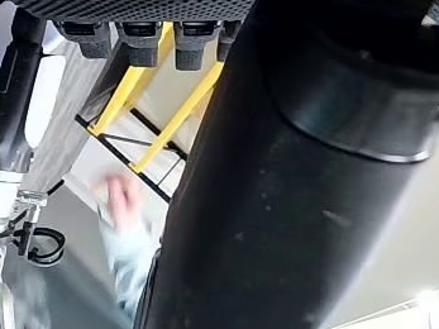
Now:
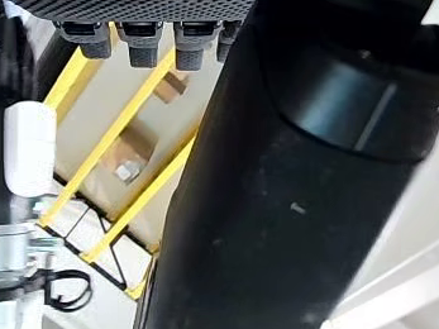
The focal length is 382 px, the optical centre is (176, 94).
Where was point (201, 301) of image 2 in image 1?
on the gripper
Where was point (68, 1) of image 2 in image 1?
on the gripper
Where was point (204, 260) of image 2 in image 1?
on the gripper
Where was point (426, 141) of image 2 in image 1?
on the gripper
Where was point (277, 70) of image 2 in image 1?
on the gripper
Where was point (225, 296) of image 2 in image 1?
on the gripper
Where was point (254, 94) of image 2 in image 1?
on the gripper
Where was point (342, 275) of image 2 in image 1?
on the gripper
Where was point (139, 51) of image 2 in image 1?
on the gripper
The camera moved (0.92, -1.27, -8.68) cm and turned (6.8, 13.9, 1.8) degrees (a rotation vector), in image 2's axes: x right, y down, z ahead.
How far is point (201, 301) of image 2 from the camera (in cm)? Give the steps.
Same point in image 1: it moves with the camera, so can't triangulate
Depth ~ 9.3 cm
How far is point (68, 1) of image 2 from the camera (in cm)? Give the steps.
Same point in image 1: it moves with the camera, so can't triangulate
Depth ~ 9.7 cm
